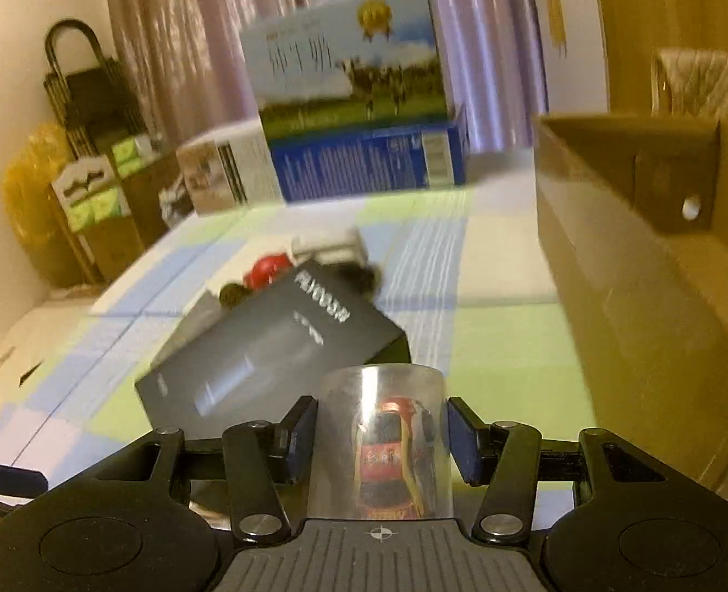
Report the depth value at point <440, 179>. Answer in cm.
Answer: 53.2 centimeters
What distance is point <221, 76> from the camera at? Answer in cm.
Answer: 149.9 centimeters
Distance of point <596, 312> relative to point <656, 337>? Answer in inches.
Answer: 3.2 inches
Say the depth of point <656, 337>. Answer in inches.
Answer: 4.3 inches
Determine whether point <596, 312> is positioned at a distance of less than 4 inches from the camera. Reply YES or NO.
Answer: NO
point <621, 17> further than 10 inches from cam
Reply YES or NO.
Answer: YES
